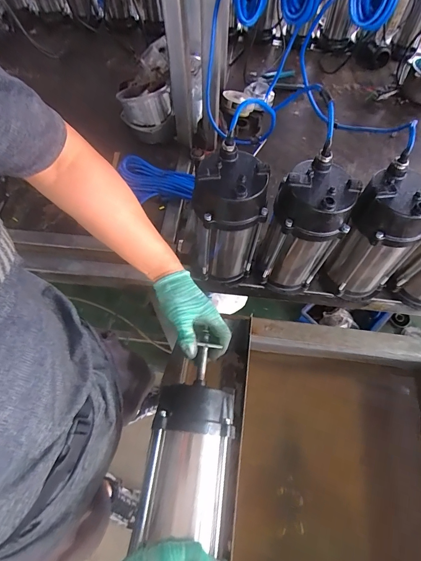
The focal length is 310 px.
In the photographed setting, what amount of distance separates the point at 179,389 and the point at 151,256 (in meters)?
0.205

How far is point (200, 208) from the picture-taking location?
51.6 cm

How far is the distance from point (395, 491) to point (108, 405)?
633 millimetres

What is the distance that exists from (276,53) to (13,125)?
3.525 feet

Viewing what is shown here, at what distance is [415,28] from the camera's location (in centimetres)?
100.3

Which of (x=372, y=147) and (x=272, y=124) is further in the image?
(x=372, y=147)

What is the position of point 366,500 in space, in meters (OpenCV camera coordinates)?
(0.337, 0.472, 0.658)

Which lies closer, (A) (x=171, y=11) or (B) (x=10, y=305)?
(B) (x=10, y=305)

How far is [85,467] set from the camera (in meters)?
0.406

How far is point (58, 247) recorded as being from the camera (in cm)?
71.8

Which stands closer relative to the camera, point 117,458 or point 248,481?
point 248,481

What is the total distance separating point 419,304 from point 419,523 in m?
0.438

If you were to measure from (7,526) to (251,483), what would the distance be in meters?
0.502

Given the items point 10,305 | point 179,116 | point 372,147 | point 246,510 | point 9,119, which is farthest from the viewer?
point 372,147

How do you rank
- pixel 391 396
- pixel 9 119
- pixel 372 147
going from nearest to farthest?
pixel 9 119 < pixel 391 396 < pixel 372 147

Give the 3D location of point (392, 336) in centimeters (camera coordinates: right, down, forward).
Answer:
(37.4, 11.4, 62.0)

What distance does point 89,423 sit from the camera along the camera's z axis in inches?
15.41

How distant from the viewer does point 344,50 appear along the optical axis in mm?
1056

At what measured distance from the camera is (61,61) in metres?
1.039

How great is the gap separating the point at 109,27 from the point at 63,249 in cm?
89.9

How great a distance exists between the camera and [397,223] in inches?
18.24

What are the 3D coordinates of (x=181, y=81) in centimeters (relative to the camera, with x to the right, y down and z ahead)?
(-6.0, -43.1, 68.2)

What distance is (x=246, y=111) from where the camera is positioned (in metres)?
0.894
